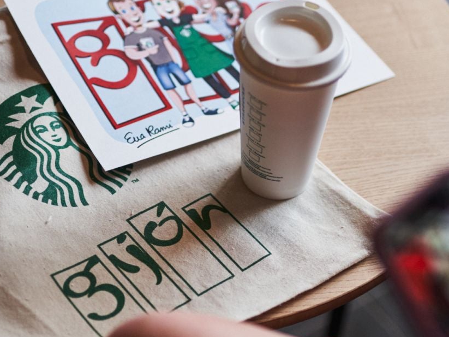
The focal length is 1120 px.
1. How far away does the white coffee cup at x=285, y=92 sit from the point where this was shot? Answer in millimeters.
Roughly 770 mm from the viewpoint.
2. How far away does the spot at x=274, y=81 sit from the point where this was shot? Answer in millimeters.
Roughly 766 mm from the viewpoint.
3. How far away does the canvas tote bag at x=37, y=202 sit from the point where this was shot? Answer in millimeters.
Roughly 846 mm from the viewpoint.
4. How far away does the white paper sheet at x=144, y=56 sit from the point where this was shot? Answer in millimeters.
Roughly 951 mm from the viewpoint.
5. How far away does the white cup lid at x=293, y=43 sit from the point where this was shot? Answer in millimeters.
Roughly 780 mm from the viewpoint.
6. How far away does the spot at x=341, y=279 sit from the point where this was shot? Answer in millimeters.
Roughly 841 mm from the viewpoint.
